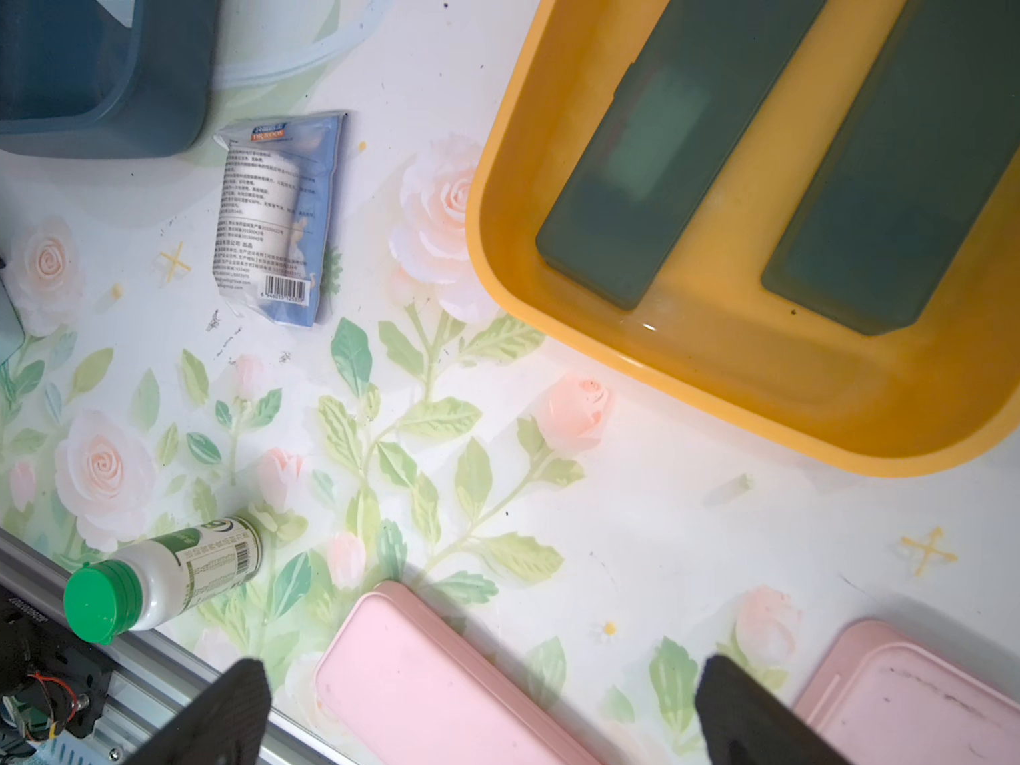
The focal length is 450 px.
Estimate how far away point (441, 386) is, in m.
0.305
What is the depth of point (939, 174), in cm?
20.9
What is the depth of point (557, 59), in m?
0.234
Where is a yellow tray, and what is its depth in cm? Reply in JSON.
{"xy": [899, 404], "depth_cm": 22.7}
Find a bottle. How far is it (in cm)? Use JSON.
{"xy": [165, 573], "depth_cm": 26.8}
